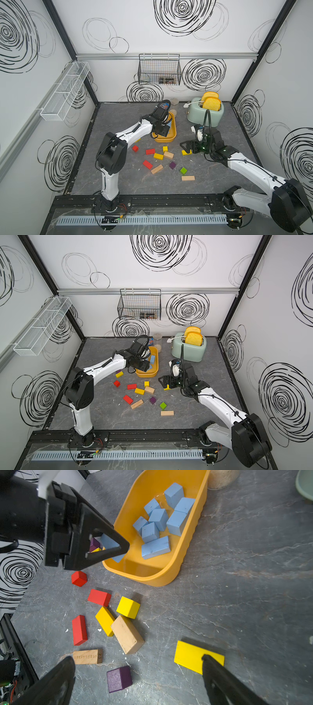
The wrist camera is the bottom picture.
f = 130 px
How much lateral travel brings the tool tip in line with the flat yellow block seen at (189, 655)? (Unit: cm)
Right by 7.3 cm
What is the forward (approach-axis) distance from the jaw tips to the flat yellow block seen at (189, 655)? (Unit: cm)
6.4 cm
